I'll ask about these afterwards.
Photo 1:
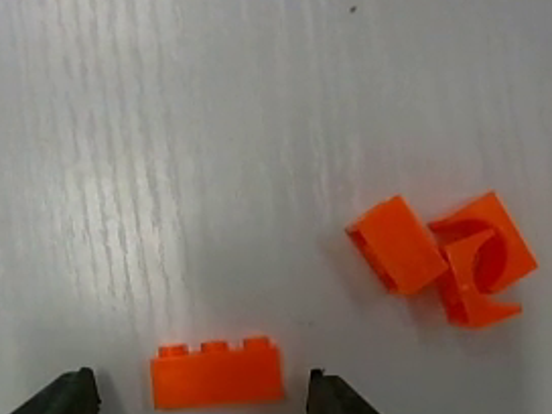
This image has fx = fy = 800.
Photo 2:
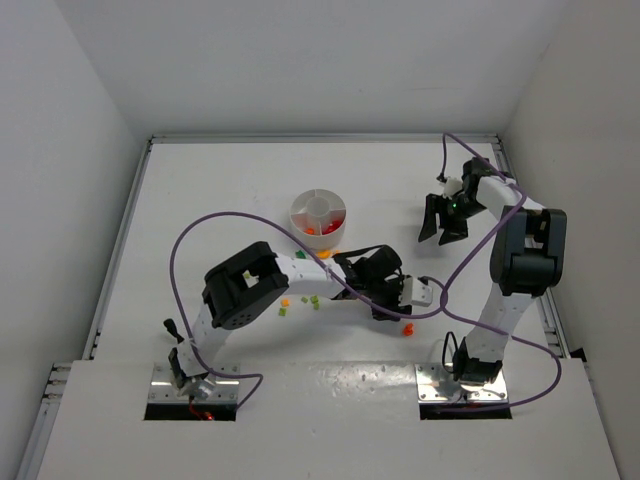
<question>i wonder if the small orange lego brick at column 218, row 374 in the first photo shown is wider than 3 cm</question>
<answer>No.</answer>
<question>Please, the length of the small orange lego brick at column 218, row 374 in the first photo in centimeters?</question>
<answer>2.5</answer>
